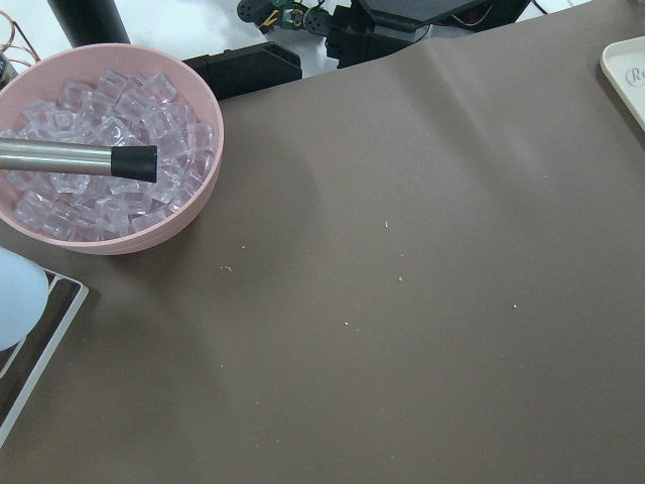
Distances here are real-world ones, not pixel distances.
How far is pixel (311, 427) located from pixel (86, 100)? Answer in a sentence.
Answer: The distance from pixel (311, 427) to pixel (86, 100) is 359 millimeters.
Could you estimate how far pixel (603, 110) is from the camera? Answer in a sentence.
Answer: The estimated depth of pixel (603, 110) from the camera is 560 millimeters.
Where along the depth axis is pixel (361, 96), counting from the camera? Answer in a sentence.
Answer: In this image, the depth of pixel (361, 96) is roughly 541 millimeters.
